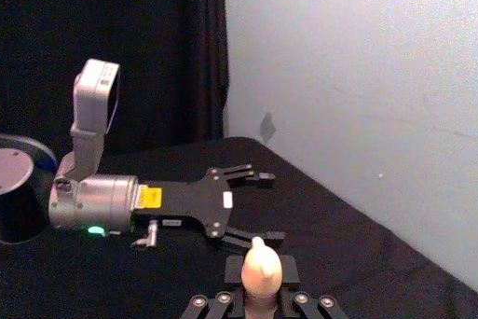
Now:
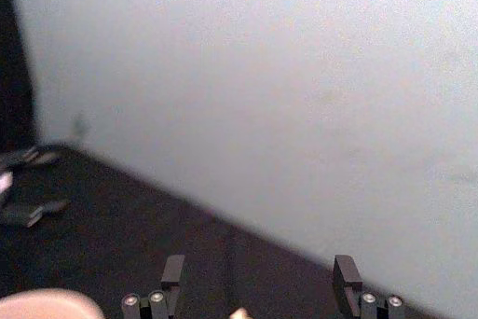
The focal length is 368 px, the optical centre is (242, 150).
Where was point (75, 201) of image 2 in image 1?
[270, 208]
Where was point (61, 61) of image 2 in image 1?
[260, 61]
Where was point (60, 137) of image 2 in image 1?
[247, 134]
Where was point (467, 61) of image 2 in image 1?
out of view
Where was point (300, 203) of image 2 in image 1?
out of view
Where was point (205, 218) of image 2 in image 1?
[416, 257]
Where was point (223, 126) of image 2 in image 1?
[458, 154]
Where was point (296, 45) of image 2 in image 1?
out of view
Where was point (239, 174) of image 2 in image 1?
[473, 215]
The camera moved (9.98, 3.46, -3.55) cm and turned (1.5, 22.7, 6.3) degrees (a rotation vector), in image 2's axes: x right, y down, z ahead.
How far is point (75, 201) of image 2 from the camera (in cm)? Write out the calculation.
Same point in image 1: (270, 208)
Lens distortion: small
With the camera's turn undone = (270, 208) rotated by (-1.5, -22.7, -6.3) degrees = (127, 226)
Disparity in x = 127 − 75 = 52 px
Pixels from centre = 127 − 242 = -115 px
Depth = (focal length × move right − pixels from centre × move ahead) / disparity = (368 × 9.98 − (-115) × (-3.55)) / 52 = (3672.64 − 408.25) / 52 = 3264.39 / 52 = 62.8 cm
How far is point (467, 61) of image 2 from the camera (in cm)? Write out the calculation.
Same point in image 1: out of view, so can't triangulate
Depth by eye ≈ 33.1 cm
